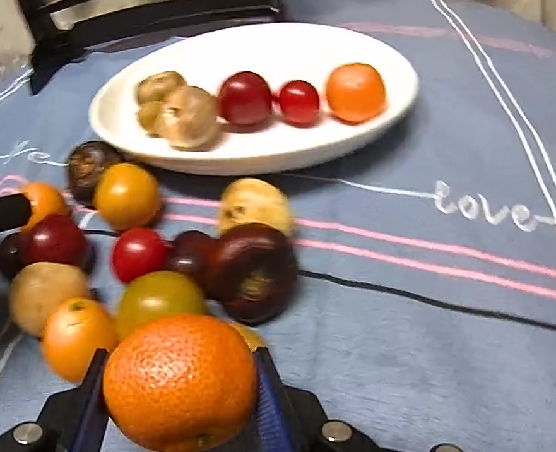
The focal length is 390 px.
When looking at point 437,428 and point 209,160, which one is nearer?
point 437,428

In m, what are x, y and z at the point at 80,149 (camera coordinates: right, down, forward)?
(-0.129, -0.054, 0.232)

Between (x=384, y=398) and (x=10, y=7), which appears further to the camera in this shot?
(x=10, y=7)

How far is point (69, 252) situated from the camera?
17.9cm

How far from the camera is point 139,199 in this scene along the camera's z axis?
203mm

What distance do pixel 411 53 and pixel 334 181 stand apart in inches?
8.46

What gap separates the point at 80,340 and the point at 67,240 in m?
0.07

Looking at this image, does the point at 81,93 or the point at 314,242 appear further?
the point at 81,93

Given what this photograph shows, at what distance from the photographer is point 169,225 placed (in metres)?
0.22

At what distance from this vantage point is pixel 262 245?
15.5cm

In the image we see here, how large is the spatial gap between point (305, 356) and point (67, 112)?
338mm

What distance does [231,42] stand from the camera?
37.0cm

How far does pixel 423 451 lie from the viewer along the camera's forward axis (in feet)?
0.40

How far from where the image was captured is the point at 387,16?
434 millimetres

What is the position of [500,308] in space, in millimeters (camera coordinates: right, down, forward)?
(107, 35, 159)

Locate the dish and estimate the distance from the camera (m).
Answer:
[392,114], 0.220 m

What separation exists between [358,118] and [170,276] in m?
0.17

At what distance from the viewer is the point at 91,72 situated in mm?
417
